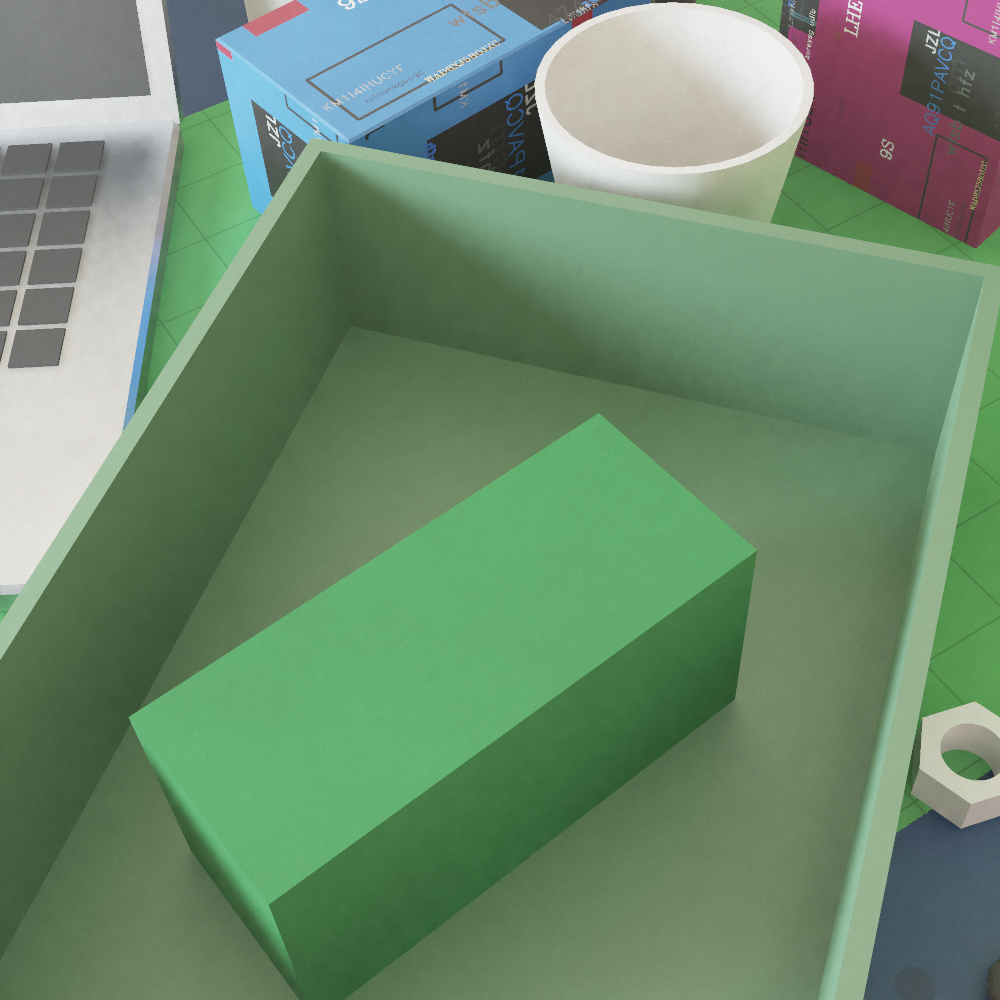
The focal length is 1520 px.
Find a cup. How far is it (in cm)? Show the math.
Location: (675, 107)
Opposite edges: (536, 76), (803, 126)
Span in pixels = √((803 - 536)² + (126 - 76)²) = 272 px
True span ≈ 8.2 cm
Depth = focal length · true span / span in pixels = 1520 · 8.2 / 272 = 45.8 cm
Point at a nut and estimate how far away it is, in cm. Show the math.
Location: (941, 780)
Opposite edges: (955, 708), (955, 824)
Span in pixels = 824 - 708 = 116 px
True span ≈ 2.9 cm
Depth = focal length · true span / span in pixels = 1520 · 2.9 / 116 = 38.0 cm
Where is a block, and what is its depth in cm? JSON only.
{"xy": [452, 705], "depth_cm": 33.1}
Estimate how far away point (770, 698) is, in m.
0.406
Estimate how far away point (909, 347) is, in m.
0.426
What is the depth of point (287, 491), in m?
0.457
